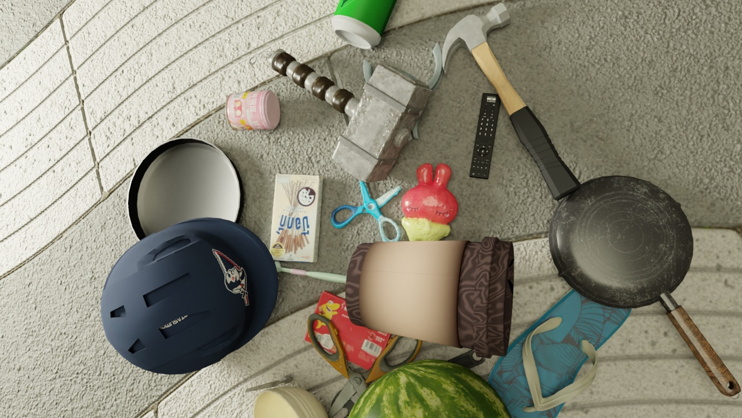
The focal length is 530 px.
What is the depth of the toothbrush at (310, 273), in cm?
90.8
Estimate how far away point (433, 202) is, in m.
0.837
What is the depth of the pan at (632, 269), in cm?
76.0
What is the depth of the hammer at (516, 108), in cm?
83.4
